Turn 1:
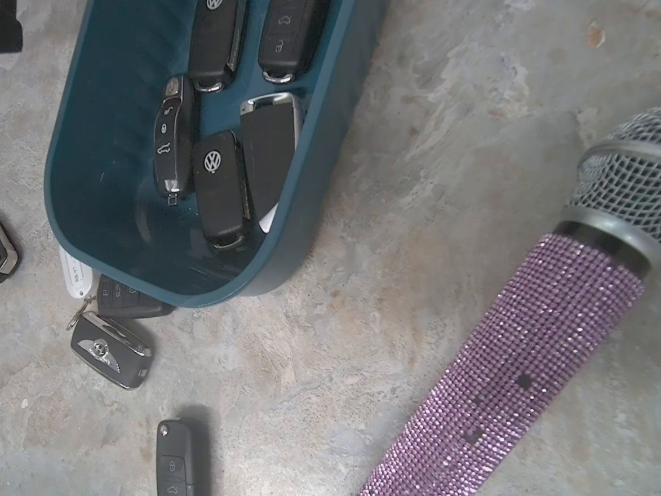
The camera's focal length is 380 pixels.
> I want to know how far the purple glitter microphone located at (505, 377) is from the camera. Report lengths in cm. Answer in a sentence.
The purple glitter microphone located at (505, 377) appears at a camera distance of 15.3 centimeters.
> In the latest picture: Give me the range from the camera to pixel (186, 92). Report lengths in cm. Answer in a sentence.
The distance from the camera to pixel (186, 92) is 26.7 centimeters.
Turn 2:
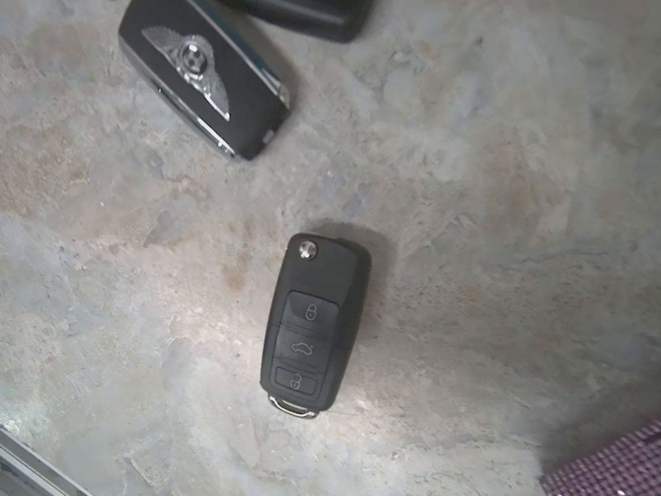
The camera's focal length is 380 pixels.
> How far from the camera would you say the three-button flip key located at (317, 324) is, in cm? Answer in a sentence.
The camera sees the three-button flip key located at (317, 324) at a depth of 14.2 centimeters.
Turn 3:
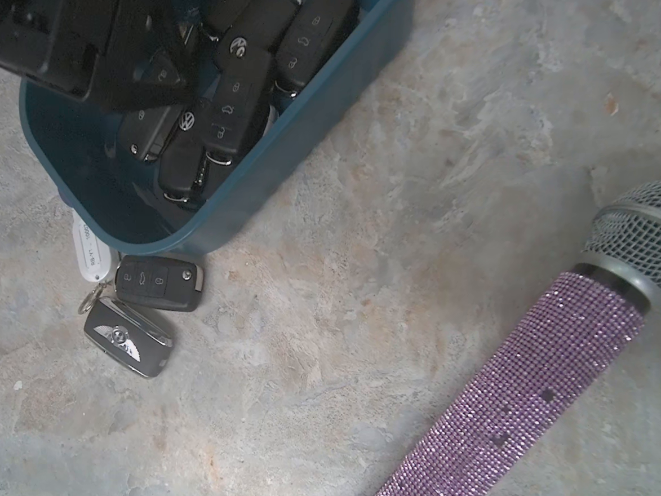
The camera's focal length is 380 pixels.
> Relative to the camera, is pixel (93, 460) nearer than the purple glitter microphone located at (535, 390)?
Nope
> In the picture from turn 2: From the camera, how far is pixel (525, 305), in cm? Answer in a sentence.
Along the camera's viewing axis, pixel (525, 305) is 14.8 centimeters out.
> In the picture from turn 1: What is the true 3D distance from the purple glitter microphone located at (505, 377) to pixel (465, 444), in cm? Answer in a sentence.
Going straight from the purple glitter microphone located at (505, 377) to pixel (465, 444) covers 3.1 centimeters.
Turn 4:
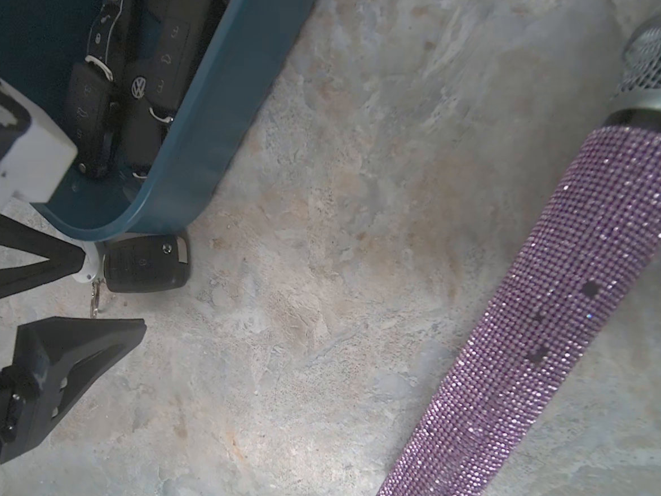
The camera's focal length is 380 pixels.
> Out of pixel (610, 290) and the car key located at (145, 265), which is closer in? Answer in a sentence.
When pixel (610, 290) and the car key located at (145, 265) are compared by distance to the camera, the closer is pixel (610, 290).
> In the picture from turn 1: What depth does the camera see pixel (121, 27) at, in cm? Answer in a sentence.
Along the camera's viewing axis, pixel (121, 27) is 25.4 centimeters out.
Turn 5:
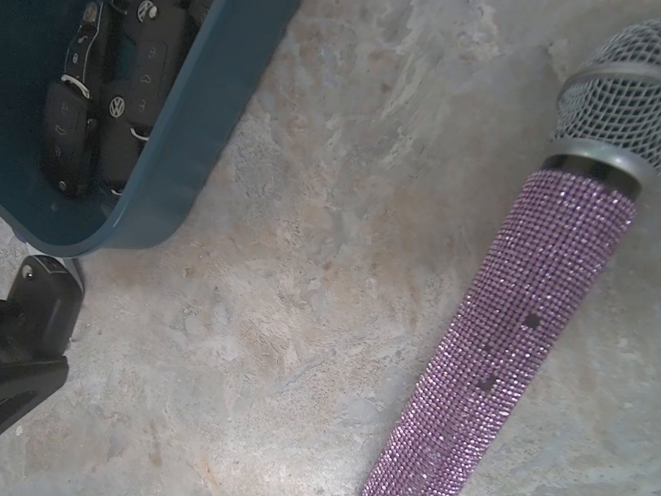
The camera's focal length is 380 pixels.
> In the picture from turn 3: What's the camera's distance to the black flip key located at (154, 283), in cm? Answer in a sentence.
The black flip key located at (154, 283) is at a depth of 25.8 centimeters.
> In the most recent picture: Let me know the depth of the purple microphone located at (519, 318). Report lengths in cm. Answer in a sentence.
The camera's distance to the purple microphone located at (519, 318) comes out to 15.6 centimeters.
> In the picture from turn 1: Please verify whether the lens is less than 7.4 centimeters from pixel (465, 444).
Nope
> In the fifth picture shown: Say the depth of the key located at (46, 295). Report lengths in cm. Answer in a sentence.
Measured from the camera, the key located at (46, 295) is 18.8 centimeters away.
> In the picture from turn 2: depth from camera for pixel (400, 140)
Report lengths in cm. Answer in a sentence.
Pixel (400, 140) lies at roughly 15.1 centimeters from the camera.
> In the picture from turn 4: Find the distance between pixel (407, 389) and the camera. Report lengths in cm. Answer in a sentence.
Pixel (407, 389) appears at a camera distance of 20.4 centimeters.
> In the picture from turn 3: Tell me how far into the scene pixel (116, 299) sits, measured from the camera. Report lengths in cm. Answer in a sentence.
From where the picture was taken, pixel (116, 299) is about 27.2 centimeters away.
